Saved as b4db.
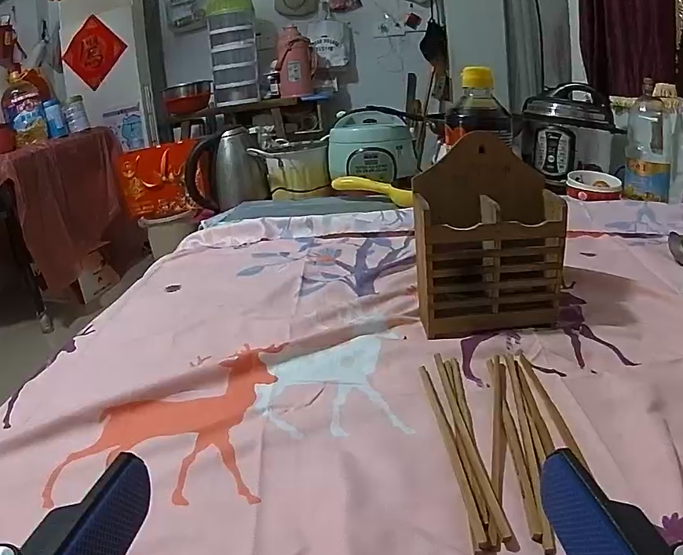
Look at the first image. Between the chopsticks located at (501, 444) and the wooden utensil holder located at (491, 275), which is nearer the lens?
chopsticks
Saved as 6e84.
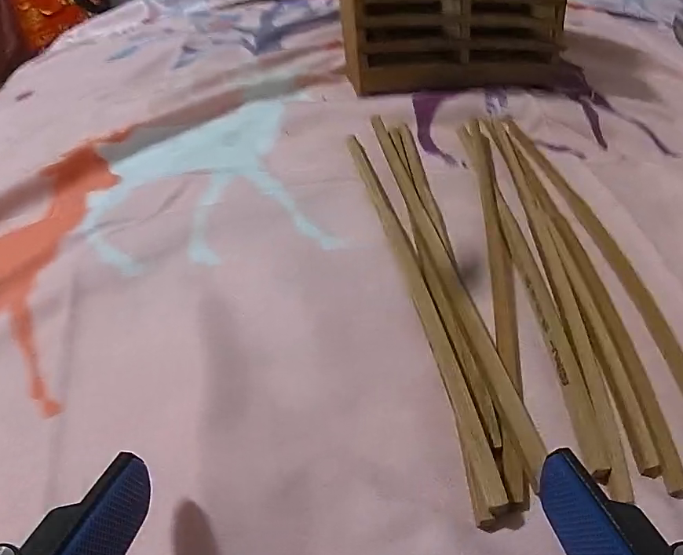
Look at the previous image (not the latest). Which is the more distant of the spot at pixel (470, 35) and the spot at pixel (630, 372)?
spot at pixel (470, 35)
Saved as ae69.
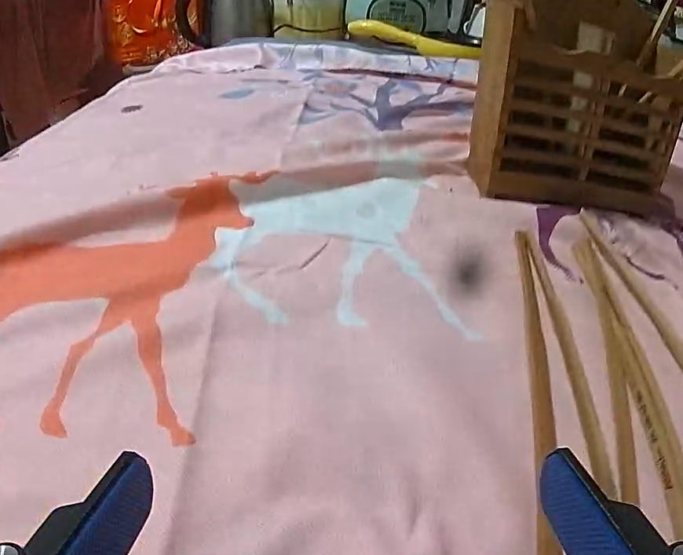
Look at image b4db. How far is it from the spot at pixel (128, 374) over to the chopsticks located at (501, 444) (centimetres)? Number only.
35.9
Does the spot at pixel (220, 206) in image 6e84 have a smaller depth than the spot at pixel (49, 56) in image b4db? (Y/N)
Y.
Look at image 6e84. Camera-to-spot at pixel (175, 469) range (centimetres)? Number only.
13.2
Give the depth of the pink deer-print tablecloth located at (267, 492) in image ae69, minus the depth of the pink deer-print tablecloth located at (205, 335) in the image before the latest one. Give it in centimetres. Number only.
-2.8
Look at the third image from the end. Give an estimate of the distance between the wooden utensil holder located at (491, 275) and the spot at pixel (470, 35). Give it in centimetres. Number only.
225.8
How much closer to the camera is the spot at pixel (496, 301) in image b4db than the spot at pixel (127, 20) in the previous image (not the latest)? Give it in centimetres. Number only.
8.4
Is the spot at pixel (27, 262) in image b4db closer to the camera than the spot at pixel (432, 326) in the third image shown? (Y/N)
N.
